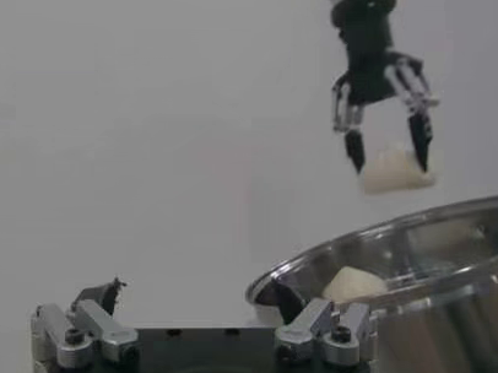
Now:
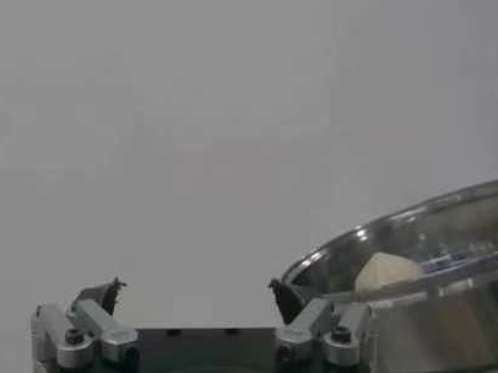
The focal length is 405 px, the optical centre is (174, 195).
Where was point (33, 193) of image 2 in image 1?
[6, 190]
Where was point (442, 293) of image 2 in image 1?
[401, 311]
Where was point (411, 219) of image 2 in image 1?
[379, 235]
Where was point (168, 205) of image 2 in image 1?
[143, 209]
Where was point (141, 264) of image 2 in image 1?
[113, 267]
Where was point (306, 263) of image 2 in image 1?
[274, 274]
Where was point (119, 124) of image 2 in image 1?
[98, 125]
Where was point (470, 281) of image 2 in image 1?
[428, 300]
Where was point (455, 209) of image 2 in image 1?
[422, 228]
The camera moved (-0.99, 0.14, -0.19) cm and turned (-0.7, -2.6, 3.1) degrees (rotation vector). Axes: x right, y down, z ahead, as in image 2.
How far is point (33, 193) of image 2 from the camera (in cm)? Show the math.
Same point in image 1: (6, 190)
Lens distortion: small
With the camera's turn undone = (6, 190) rotated by (0.7, 2.6, -3.1) degrees = (27, 194)
Disparity in x = 27 - 33 = -6 px, too small to triangulate
Depth ≈ 65.4 cm
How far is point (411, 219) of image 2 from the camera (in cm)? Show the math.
Same point in image 1: (379, 235)
Lens distortion: small
With the camera's turn undone = (379, 235) rotated by (0.7, 2.6, -3.1) degrees = (404, 219)
Disparity in x = 404 - 411 = -7 px, too small to triangulate
Depth ≈ 50.5 cm
